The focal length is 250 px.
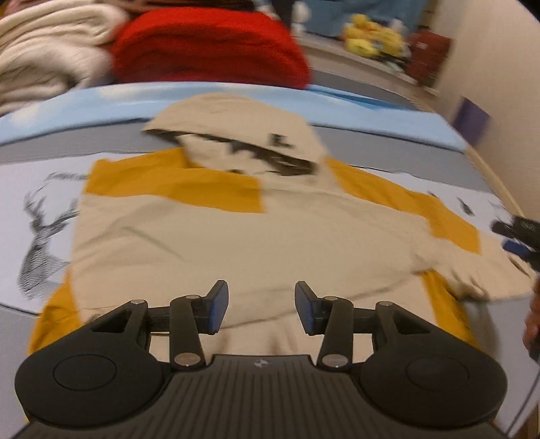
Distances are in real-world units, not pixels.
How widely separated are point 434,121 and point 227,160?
2.947 ft

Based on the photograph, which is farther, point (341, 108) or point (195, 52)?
point (341, 108)

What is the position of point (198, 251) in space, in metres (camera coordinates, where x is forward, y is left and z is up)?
(0.293, 0.077, -0.031)

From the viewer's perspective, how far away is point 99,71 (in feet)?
1.532

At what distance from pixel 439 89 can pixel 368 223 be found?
1361 millimetres

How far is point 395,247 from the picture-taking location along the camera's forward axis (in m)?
0.341

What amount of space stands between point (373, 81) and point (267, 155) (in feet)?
3.514

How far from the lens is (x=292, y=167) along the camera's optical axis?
0.404 meters

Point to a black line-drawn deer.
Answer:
(44, 243)

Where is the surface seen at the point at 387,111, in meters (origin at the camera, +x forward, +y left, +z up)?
(0.756, -0.450, 0.410)

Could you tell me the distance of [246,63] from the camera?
554 mm

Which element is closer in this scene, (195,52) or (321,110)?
(195,52)

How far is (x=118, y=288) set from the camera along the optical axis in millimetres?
237

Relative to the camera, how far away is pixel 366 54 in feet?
3.136

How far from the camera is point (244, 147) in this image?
1.342ft

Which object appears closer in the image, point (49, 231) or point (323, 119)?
point (49, 231)

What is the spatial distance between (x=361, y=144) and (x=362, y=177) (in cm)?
18.8

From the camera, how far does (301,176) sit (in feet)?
1.299
